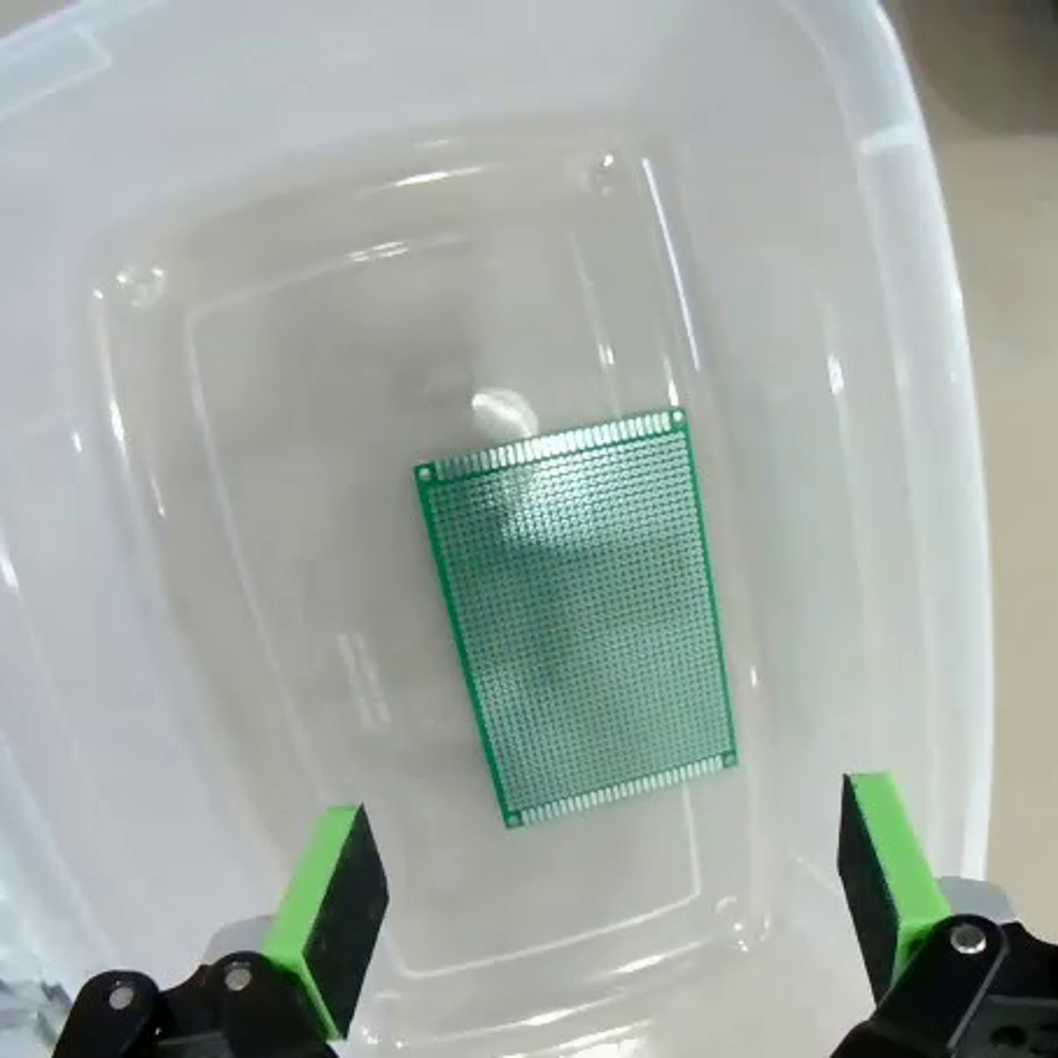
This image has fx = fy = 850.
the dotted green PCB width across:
8.0cm
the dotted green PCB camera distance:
24.8cm
